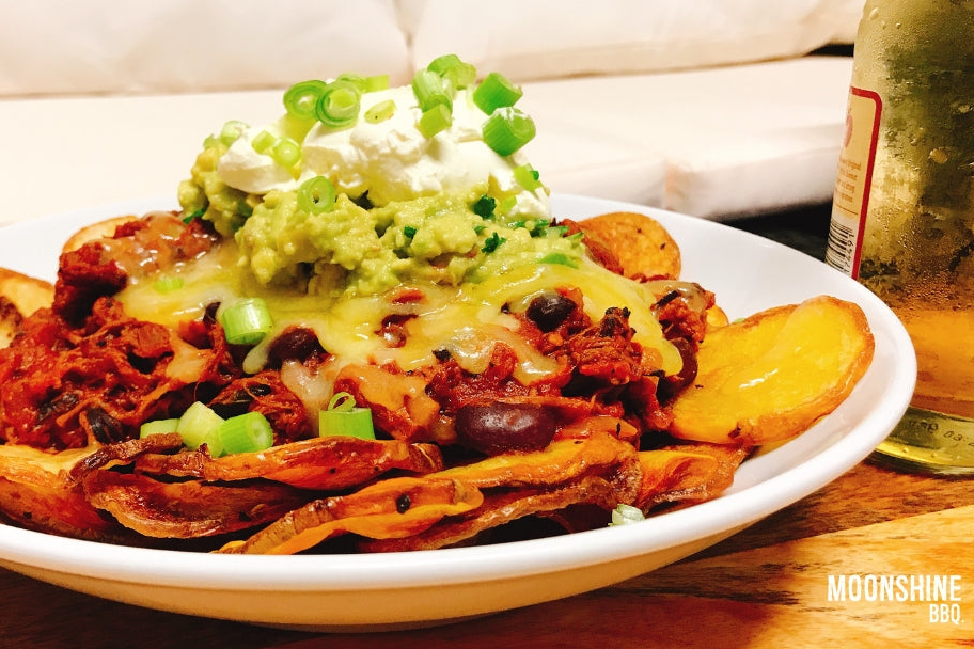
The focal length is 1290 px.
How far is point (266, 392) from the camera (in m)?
0.283
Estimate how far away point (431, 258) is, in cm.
29.9
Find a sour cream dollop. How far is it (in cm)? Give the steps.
Pixel: (389, 158)
Edge pixels: (222, 156), (524, 158)
Size in pixels = √((524 - 222)² + (158 - 156)²) = 302 px
True size ≈ 7.3 cm
Depth = focal length × true size / size in pixels = 1290 × 7.3 / 302 = 31.2 cm
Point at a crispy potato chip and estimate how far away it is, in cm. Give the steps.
Pixel: (303, 461)
Edge pixels: (135, 468), (441, 457)
Size in pixels = √((441 - 135)² + (468 - 457)²) = 306 px
True size ≈ 5.9 cm
Depth = focal length × true size / size in pixels = 1290 × 5.9 / 306 = 24.9 cm
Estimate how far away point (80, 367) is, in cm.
29.5
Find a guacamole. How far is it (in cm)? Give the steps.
Pixel: (377, 239)
Edge pixels: (184, 211), (581, 249)
Size in pixels = √((581 - 184)² + (249 - 211)²) = 399 px
True size ≈ 9.3 cm
Depth = focal length × true size / size in pixels = 1290 × 9.3 / 399 = 30.1 cm
